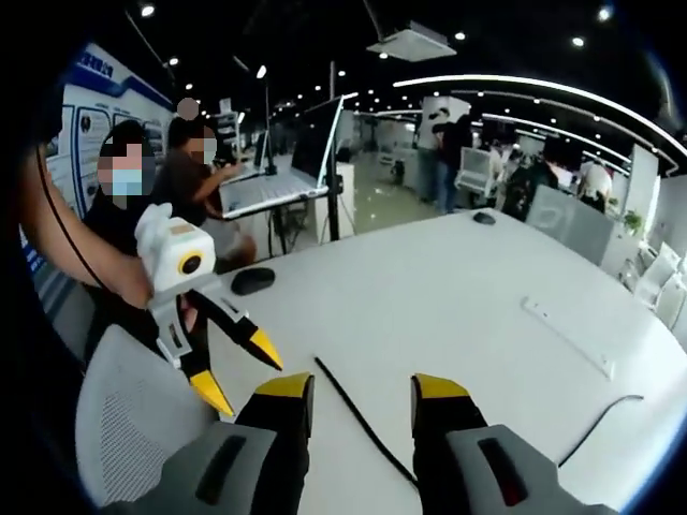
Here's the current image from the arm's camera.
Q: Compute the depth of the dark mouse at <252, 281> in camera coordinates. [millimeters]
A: Roughly 434 millimeters.
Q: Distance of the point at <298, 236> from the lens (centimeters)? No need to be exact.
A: Roughly 221 centimeters.
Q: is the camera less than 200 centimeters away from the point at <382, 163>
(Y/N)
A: N.
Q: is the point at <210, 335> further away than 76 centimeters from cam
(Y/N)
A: N.
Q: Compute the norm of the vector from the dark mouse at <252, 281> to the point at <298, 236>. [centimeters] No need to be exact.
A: Roughly 184 centimeters.
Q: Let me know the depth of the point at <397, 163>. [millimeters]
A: Roughly 4058 millimeters.
